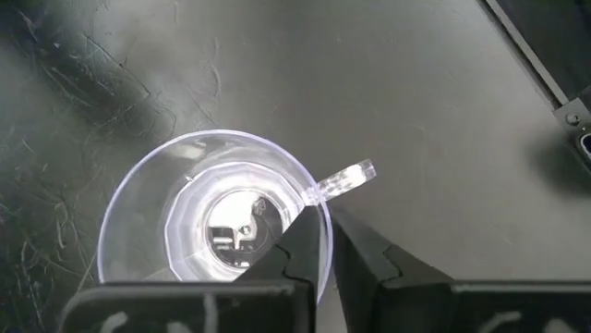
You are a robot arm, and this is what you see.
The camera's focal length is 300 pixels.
- How far into the scene is point (529,139), counting from the camera?
[A] 179 millimeters
[B] 268 millimeters
- [A] 179 millimeters
- how far between point (109,115) and point (424,168)
[A] 92 millimeters
[B] 198 millimeters
- [B] 198 millimeters
- Give me the depth of point (424,168).
[A] 734 millimeters
[B] 87 millimeters
[C] 361 millimeters
[D] 178 millimeters
- [D] 178 millimeters
- Taking 100 millimeters as the threshold, is point (79,263) beyond it from the camera?
[A] Yes
[B] No
- [A] Yes
